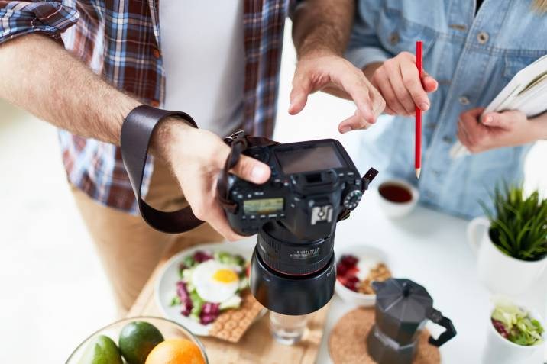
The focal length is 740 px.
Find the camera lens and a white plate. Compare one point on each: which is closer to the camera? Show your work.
Camera lens: at (292, 271), depth ≈ 79.8 cm
White plate: at (173, 278), depth ≈ 109.8 cm
Depths: 79.8 < 109.8
Closer to the camera: camera lens
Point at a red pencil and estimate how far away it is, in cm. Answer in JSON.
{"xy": [417, 115], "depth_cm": 90.5}
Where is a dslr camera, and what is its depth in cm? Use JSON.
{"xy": [296, 221], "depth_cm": 73.9}
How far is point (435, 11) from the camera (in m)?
1.060
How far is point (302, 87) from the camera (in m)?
0.948
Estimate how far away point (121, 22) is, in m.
0.991
